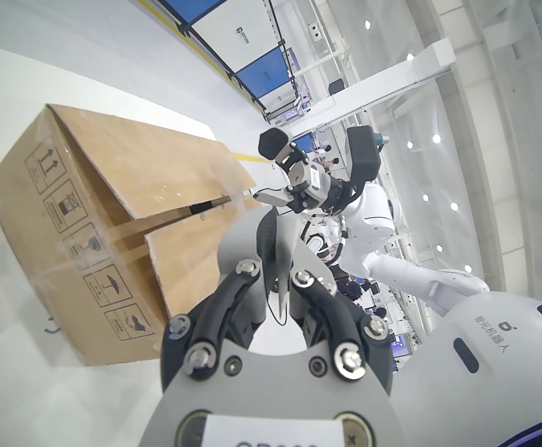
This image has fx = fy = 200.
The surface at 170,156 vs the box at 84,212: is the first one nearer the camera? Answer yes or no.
no
